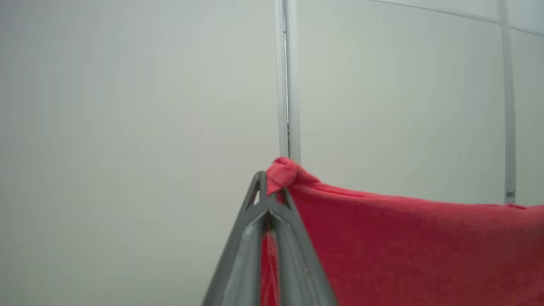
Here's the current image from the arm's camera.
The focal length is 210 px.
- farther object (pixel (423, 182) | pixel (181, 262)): pixel (423, 182)
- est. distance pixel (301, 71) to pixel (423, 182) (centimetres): 65.6
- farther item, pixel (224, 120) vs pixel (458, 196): pixel (458, 196)
